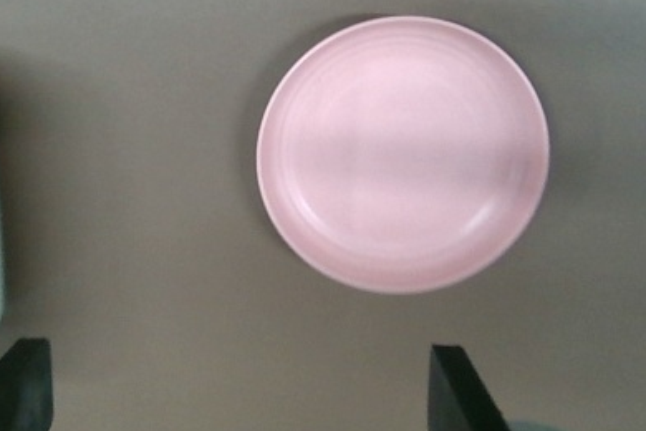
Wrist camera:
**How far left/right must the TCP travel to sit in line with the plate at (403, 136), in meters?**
Right 0.096 meters

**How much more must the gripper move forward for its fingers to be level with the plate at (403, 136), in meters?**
Around 0.299 meters

